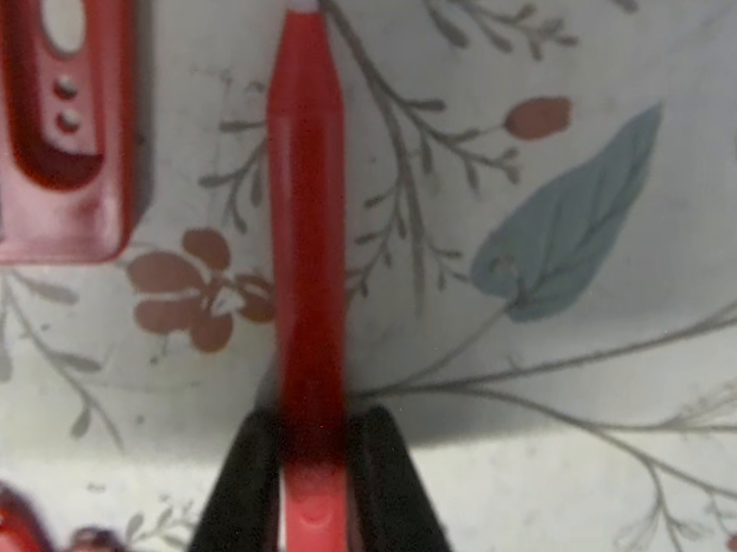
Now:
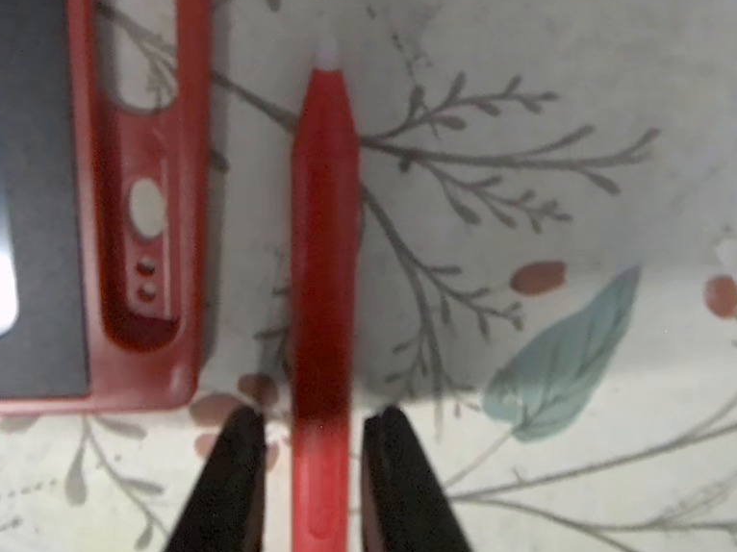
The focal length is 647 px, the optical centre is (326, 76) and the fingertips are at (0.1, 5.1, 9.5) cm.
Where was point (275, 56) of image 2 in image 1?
out of view
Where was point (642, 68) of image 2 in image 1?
out of view
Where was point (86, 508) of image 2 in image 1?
[12, 385]
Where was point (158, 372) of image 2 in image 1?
[82, 217]
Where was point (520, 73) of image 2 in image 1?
out of view
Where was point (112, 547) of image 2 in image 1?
[44, 433]
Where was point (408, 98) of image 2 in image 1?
out of view
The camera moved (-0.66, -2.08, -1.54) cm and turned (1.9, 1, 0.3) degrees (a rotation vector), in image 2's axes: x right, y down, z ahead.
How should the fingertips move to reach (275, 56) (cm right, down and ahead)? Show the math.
Same point in image 1: out of view, so can't triangulate
Depth: about 8.4 cm
Right of the camera = (x - centre x) * depth / focal length = (275 - 326) * 8.4 / 647 = -0.7 cm
Down from the camera = (y - centre y) * depth / focal length = (56 - 76) * 8.4 / 647 = -0.3 cm
Offset = (right, down, depth) - fingertips = (-0.7, -0.3, 8.4) - (0.1, 5.1, 9.5) = (-0.8, -5.4, -1.1) cm
Between the fingers? no
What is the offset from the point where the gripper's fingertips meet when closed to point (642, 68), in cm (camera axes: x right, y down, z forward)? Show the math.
Same point in image 1: out of view, so can't triangulate
Depth: about 8.9 cm
Right of the camera = (x - centre x) * depth / focal length = (642 - 326) * 8.9 / 647 = 4.3 cm
Down from the camera = (y - centre y) * depth / focal length = (68 - 76) * 8.9 / 647 = -0.1 cm
Offset = (right, down, depth) - fingertips = (4.3, -0.1, 8.9) - (0.1, 5.1, 9.5) = (4.2, -5.2, -0.6) cm
Between the fingers? no
